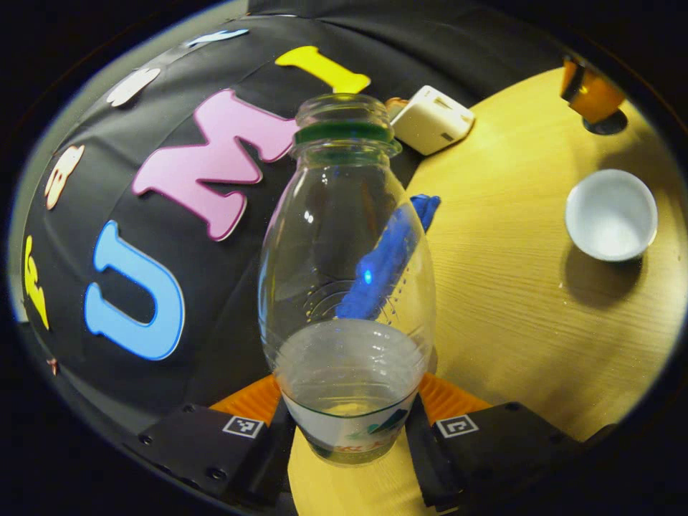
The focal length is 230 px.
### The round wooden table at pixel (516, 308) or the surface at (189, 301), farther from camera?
Looks like the surface at (189, 301).

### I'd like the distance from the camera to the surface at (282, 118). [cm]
The surface at (282, 118) sits about 44.5 centimetres away.

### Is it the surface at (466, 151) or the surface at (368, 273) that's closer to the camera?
That's the surface at (368, 273).

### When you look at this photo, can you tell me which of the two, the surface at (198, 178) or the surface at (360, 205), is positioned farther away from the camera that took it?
the surface at (198, 178)

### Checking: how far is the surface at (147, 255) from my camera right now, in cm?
37.2 centimetres or so.

